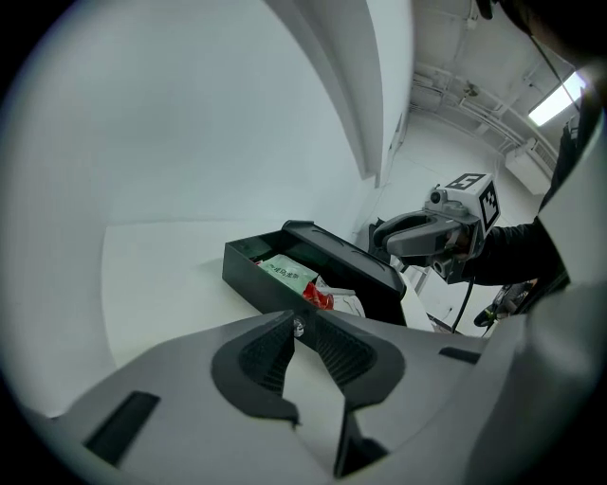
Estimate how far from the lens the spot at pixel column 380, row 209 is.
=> 85 inches
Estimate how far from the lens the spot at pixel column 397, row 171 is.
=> 77 inches
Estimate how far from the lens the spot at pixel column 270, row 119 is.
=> 13 inches
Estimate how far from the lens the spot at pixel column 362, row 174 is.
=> 58 inches
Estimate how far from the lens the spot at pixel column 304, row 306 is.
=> 5 inches
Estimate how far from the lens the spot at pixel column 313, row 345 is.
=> 5 inches
